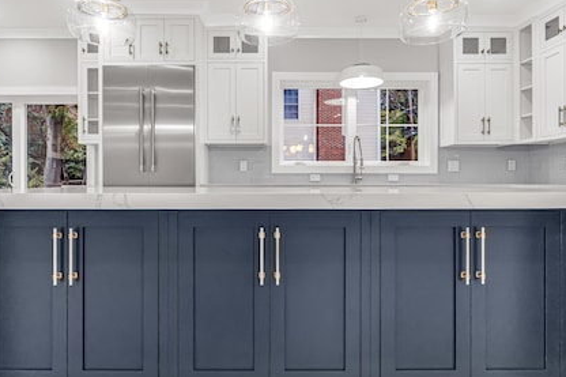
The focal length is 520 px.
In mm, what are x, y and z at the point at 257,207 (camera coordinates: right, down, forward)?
(-84, 62, 1715)

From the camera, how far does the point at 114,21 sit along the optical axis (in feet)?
8.63

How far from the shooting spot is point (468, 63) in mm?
5335

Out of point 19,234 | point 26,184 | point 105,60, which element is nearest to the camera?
point 19,234

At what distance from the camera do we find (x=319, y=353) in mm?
2023

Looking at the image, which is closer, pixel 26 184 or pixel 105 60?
pixel 105 60

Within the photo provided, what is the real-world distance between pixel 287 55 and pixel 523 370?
13.9ft

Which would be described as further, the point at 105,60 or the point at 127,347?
the point at 105,60

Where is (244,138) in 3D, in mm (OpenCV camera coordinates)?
(-390, -502, 5190)

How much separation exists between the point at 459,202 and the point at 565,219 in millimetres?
620

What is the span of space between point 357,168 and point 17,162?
3.86 m

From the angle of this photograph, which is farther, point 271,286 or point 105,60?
point 105,60

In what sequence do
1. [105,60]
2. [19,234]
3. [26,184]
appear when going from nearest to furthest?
[19,234] → [105,60] → [26,184]

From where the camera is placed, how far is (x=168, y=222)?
6.50 feet

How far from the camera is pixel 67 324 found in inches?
78.2

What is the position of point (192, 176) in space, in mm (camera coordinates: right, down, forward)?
(-858, -116, 4906)

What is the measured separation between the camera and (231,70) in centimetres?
516

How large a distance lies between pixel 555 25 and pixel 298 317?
13.2 feet

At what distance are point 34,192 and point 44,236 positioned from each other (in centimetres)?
32

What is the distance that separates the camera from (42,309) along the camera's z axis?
1985mm

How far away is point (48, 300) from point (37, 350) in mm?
201

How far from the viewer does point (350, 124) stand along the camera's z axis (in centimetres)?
573

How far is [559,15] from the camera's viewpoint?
4.56m
